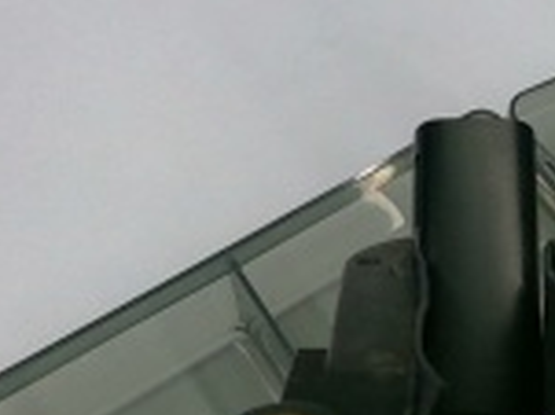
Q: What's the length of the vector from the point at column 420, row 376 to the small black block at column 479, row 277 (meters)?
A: Approximately 0.017 meters.
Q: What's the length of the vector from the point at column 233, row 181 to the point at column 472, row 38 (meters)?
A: Approximately 0.083 meters.
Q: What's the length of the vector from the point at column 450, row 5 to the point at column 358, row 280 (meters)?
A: Approximately 0.169 meters.
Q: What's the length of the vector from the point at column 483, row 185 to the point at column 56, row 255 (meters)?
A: Approximately 0.138 meters.
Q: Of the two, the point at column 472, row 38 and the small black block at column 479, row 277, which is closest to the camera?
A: The small black block at column 479, row 277 is closer to the camera.
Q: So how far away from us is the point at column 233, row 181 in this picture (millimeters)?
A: Maybe 213 millimeters.
